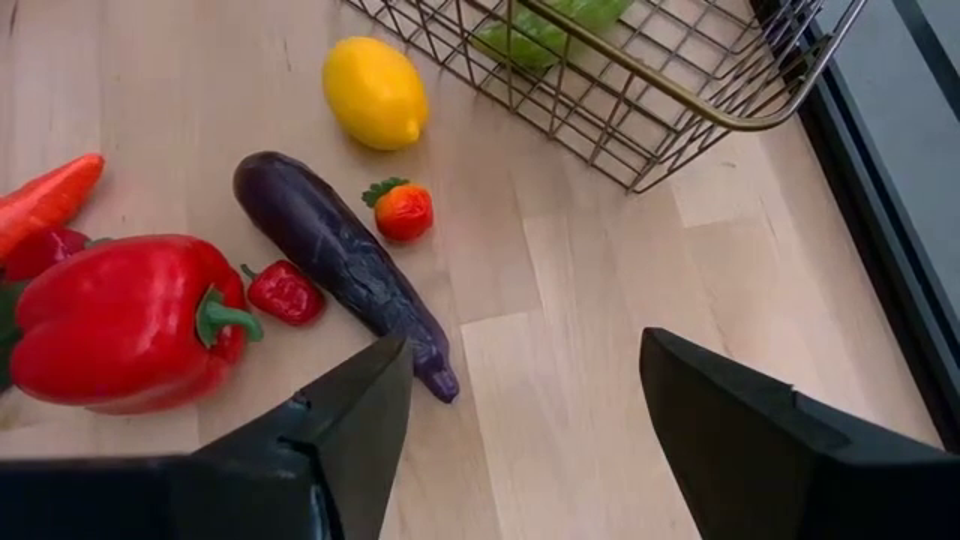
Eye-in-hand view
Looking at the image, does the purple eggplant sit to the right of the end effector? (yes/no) no
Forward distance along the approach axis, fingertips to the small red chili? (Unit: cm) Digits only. 13.5
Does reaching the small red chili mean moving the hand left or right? left
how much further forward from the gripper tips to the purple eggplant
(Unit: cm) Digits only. 13.2
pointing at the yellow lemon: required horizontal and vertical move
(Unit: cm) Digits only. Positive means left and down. 6.6, -5.3
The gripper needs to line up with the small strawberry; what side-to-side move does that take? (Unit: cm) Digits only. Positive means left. 5.3
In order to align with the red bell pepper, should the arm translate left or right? left
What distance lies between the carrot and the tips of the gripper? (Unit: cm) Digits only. 28.7
